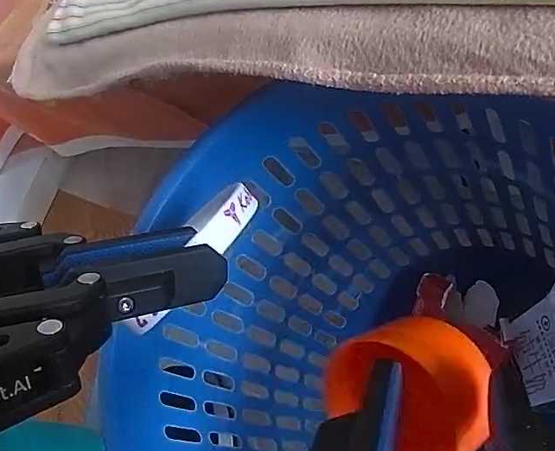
Is the point at (102, 169) or is the point at (347, 51) the farther one from the camera? Answer in a sentence. Answer: The point at (102, 169) is further away.
the depth at the point at (540, 235)? Tell me briefly. Answer: 11.5 in or so.
Is the point at (64, 196) more in the foreground than the point at (292, 114)? Reply YES or NO. Answer: NO
I'd like the distance from the camera to the point at (537, 379). Answer in a sentence. Answer: I'd estimate 11.2 in.
